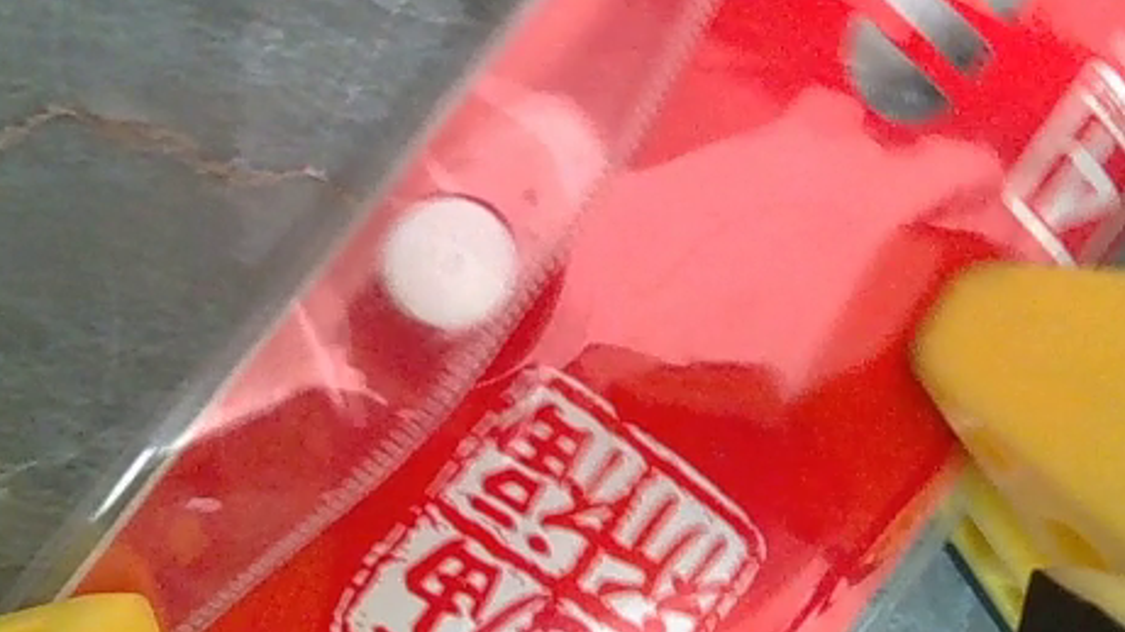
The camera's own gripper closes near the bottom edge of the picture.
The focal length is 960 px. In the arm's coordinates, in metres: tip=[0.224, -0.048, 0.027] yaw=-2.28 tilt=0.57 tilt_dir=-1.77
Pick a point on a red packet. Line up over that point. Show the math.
Red packet: at (503, 555)
Going straight down, the gripper lands at: (537, 574)
Offset right in the image ≈ -0.003 m
Offset up in the image ≈ 0.002 m
Image right, in the arm's axes = (cos(yaw), sin(yaw)) = (cos(-2.28), sin(-2.28)) = (-0.651, -0.759)
Image up, in the arm's axes = (-sin(yaw), cos(yaw)) = (0.759, -0.651)
Move = offset right · image right + offset up · image up = -0.003 · (-0.651, -0.759) + 0.002 · (0.759, -0.651) = (0.003, 0.001) m
New position = tip + move = (0.224, -0.048) + (0.003, 0.001) = (0.227, -0.047) m
Length of the move = √(0.003² + 0.001²) = 0.003 m
Lined up before moving (within 0.02 m)? 0.003 < 0.02, so yes
